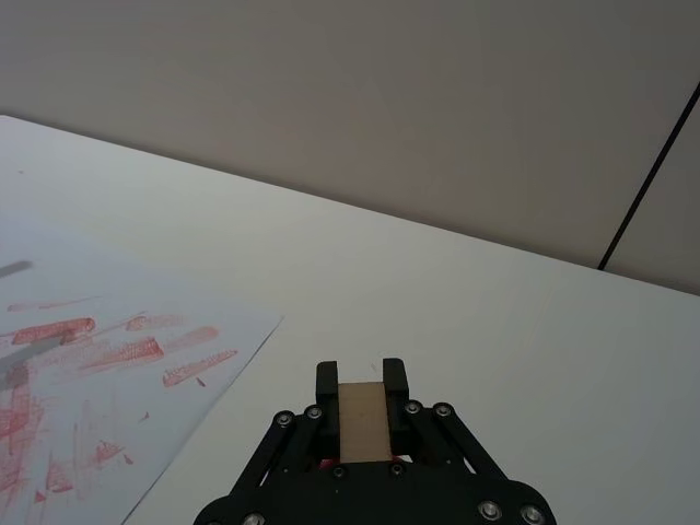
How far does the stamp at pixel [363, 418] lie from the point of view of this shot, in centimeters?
The camera is 15 centimeters from the stamp at pixel [363, 418].
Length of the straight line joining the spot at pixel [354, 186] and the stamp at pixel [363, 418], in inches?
That's roughly 11 inches.
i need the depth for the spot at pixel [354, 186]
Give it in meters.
The depth is 0.40 meters.
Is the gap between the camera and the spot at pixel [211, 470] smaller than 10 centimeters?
no
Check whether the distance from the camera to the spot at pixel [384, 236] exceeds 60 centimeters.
no
